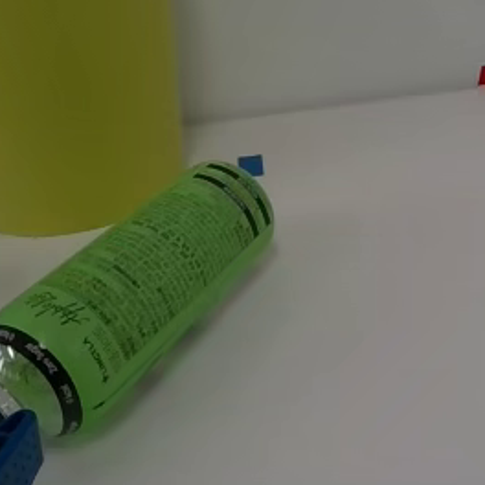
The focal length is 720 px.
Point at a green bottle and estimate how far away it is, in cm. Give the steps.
Position in the image: (72, 346)
Opposite edges: (46, 277), (143, 374)
Size in the image = sqrt((143 - 46)^2 + (374 - 277)^2) = 137 px
True size ≈ 6.0 cm
Distance = focal length * true size / size in the image = 720 * 6.0 / 137 = 31.5 cm
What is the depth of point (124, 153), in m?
0.47
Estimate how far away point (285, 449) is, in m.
0.30
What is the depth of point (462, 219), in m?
0.45
